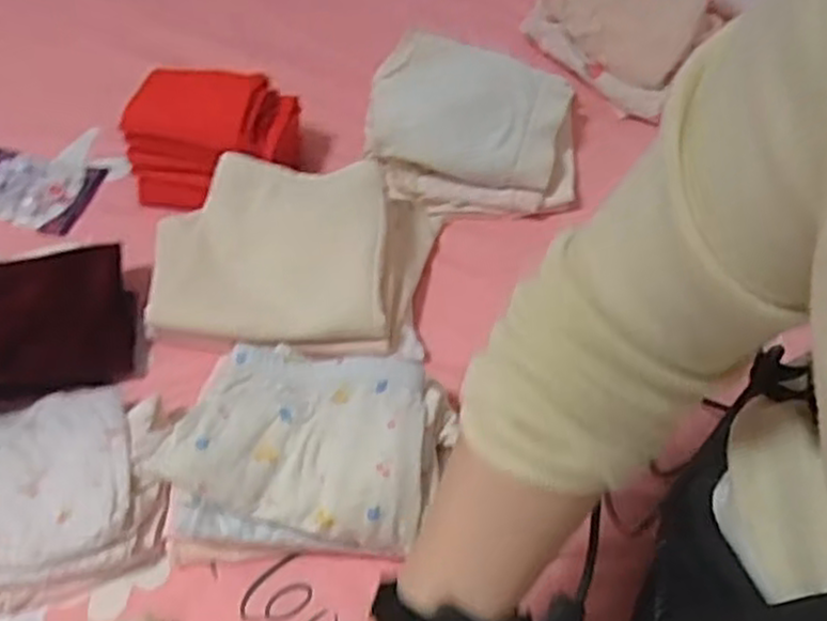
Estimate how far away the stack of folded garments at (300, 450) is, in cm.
52.5
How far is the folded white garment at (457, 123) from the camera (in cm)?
67.6
